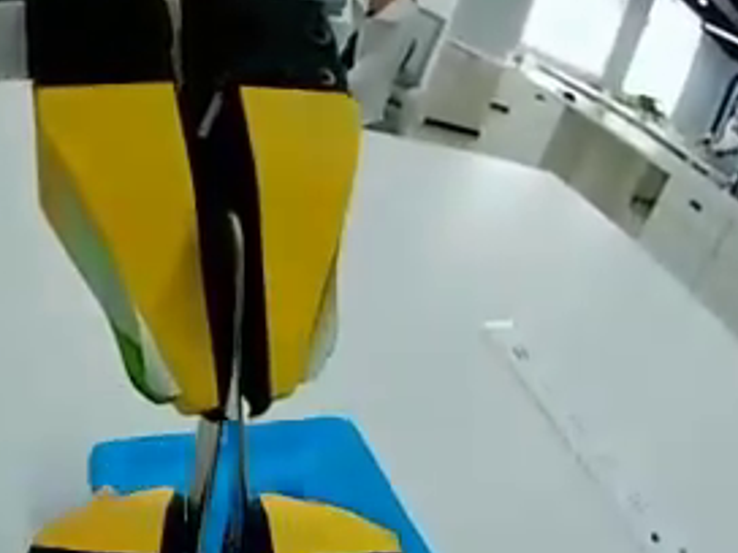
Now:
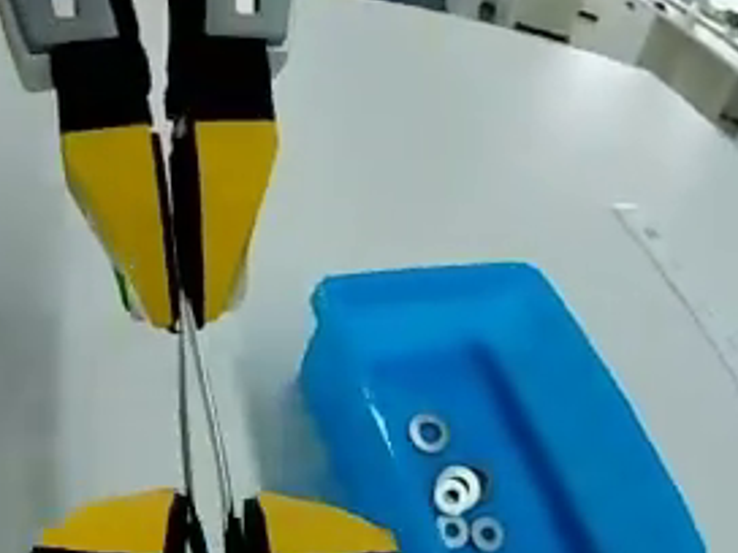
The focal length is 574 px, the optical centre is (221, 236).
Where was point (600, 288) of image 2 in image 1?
[457, 420]
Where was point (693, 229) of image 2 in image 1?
[576, 339]
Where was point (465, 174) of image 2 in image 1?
hidden
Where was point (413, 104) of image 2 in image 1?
hidden
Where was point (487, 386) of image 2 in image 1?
hidden
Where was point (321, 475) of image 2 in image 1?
out of view
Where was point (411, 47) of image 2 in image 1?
hidden
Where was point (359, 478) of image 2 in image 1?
out of view
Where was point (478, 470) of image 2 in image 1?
out of view
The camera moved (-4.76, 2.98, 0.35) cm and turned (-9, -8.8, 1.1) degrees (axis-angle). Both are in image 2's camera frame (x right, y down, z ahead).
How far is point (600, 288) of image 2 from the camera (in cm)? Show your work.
In image 1: (457, 420)
Lens distortion: too large to triangulate
Depth ≈ 32.6 cm
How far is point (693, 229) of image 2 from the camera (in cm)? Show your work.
In image 1: (576, 339)
Lens distortion: too large to triangulate
Depth ≈ 42.3 cm
